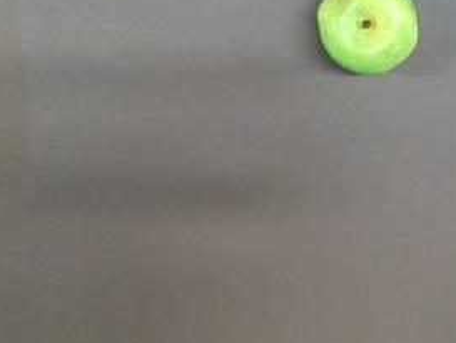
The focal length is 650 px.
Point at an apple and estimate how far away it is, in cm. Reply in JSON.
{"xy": [368, 22], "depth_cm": 46.7}
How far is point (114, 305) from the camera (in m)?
0.632
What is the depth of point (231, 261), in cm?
60.8
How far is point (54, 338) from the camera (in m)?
0.649
